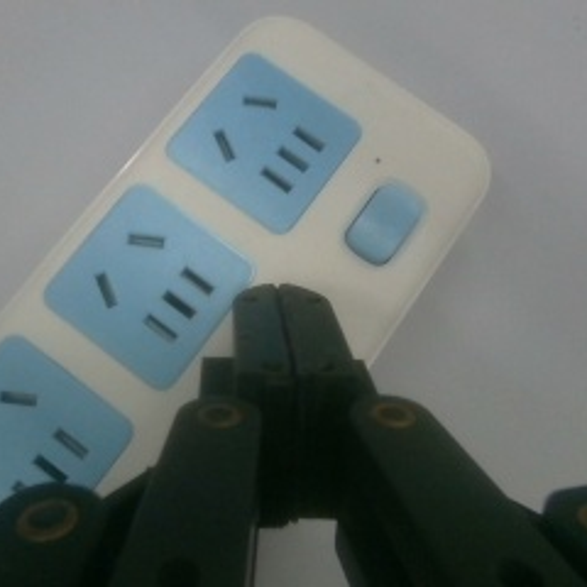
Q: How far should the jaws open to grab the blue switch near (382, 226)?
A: about 0.4 inches
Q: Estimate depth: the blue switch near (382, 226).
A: about 4.4 inches
